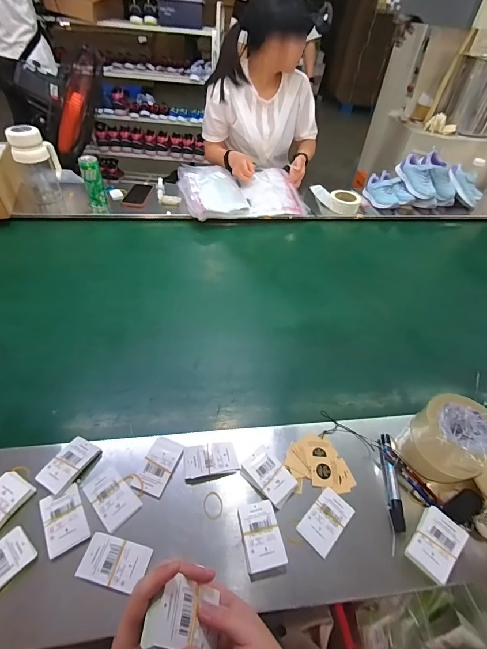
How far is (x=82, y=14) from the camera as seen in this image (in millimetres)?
1637

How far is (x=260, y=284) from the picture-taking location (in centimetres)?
88.8

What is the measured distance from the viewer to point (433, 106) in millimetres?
1301

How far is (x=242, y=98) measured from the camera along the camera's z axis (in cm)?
115.3

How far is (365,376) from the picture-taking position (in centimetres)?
73.0

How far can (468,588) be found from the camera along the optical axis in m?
0.539

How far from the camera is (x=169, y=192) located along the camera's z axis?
115.0 cm

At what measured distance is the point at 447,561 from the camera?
1.376 ft

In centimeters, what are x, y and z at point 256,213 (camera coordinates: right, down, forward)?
(4.1, -36.3, 106.2)

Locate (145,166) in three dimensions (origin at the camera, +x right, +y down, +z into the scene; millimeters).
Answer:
(-687, -1110, 2267)

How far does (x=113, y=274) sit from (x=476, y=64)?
1456 millimetres

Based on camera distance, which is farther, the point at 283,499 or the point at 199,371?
the point at 199,371

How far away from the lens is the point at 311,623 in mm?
493

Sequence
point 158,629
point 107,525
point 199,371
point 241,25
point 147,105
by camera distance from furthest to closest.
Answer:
1. point 147,105
2. point 241,25
3. point 199,371
4. point 107,525
5. point 158,629

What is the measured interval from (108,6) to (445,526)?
2.444 meters

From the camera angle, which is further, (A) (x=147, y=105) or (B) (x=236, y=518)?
(A) (x=147, y=105)

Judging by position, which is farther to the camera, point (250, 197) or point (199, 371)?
point (250, 197)

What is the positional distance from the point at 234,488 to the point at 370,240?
3.399 feet

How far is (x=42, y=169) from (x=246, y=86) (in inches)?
29.27

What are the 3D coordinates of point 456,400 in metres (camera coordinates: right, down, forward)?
(0.324, 0.116, 0.495)

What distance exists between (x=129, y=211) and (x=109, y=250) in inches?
8.14

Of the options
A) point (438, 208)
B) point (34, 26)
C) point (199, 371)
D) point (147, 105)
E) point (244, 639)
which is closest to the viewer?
point (244, 639)

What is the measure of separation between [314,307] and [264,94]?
0.851 m
